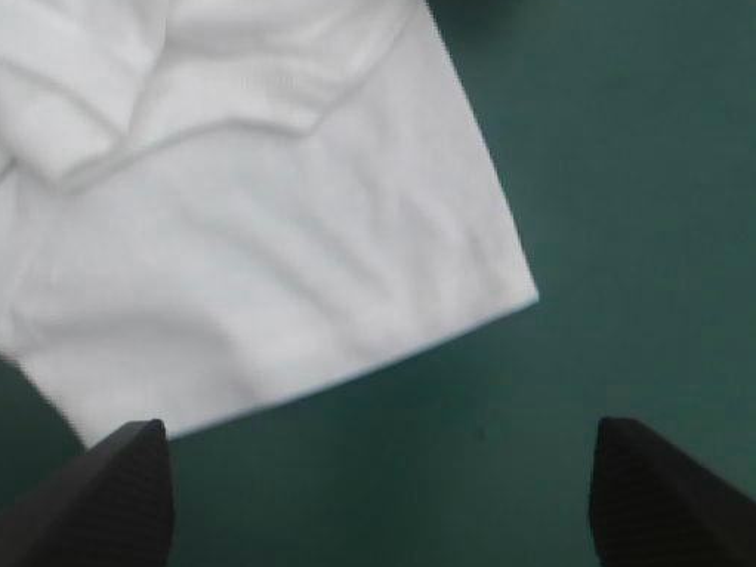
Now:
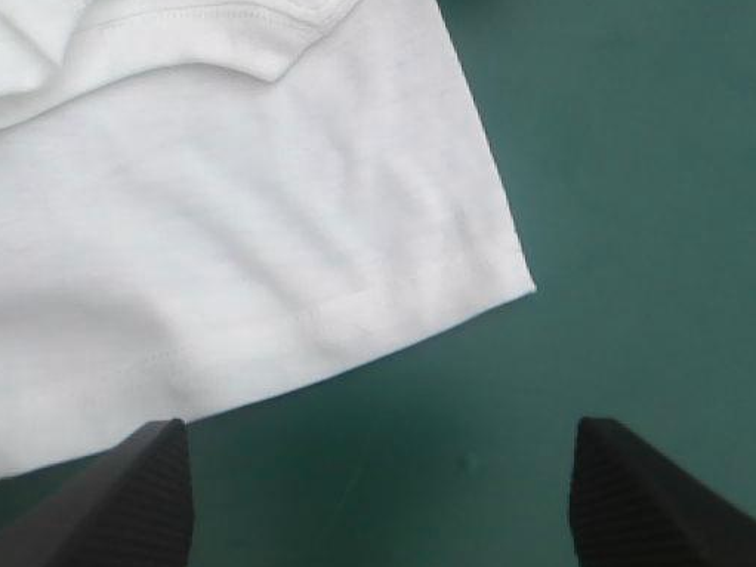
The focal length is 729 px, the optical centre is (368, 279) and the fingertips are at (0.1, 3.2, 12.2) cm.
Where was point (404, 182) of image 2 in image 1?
[424, 211]
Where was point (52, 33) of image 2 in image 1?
[117, 104]
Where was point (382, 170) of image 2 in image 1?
[404, 203]
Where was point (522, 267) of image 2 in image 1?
[528, 280]
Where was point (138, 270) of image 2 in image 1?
[203, 293]
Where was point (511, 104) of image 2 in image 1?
[517, 138]
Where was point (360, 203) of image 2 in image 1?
[387, 231]
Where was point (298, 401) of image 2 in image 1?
[341, 392]
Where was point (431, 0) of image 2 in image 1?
[442, 55]
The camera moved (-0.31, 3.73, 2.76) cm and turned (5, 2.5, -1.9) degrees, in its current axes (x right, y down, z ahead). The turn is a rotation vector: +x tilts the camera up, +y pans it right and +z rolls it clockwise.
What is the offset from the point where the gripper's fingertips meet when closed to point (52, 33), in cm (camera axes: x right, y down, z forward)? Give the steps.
In image 1: (117, 104)
Lens distortion: small
Without the rotation = (117, 104) rotated by (-5, -2.5, 1.9) degrees = (91, 159)
Disparity in y = 159 - 33 = 126 px
Pixels from centre = 159 - 279 = -120 px
Depth = (focal length · move down - pixels from centre · move ahead) / disparity = (729 · 3.73 - (-120) · 2.76) / 126 = (2719.17 - (-331.2)) / 126 = 3050.37 / 126 = 24.2 cm
Right of the camera = (x - centre x) · depth / focal length = (52 - 368) · 24.2 / 729 = -10.5 cm
Down from the camera = (y - centre y) · depth / focal length = (33 - 279) · 24.2 / 729 = -8.2 cm
From the fingertips = (right, down, depth) - fingertips = (-10.5, -8.2, 24.2) - (0.1, 3.2, 12.2) = (-10.6, -11.4, 12.0) cm
Would the fingertips close on that exact spot? no
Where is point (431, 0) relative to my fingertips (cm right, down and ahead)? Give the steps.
In image 1: (442, 55)
Lens distortion: small
Without the rotation = (442, 55) rotated by (-5, -2.5, 1.9) degrees = (415, 126)
Disparity in y = 126 - 0 = 126 px
Pixels from centre = 126 - 279 = -153 px
Depth = (focal length · move down - pixels from centre · move ahead) / disparity = (729 · 3.73 - (-153) · 2.76) / 126 = (2719.17 - (-422.28)) / 126 = 3141.45 / 126 = 24.9 cm
Right of the camera = (x - centre x) · depth / focal length = (431 - 368) · 24.9 / 729 = 2.2 cm
Down from the camera = (y - centre y) · depth / focal length = (0 - 279) · 24.9 / 729 = -9.5 cm
From the fingertips = (right, down, depth) - fingertips = (2.2, -9.5, 24.9) - (0.1, 3.2, 12.2) = (2.1, -12.7, 12.7) cm
Would the fingertips close on that exact spot? no
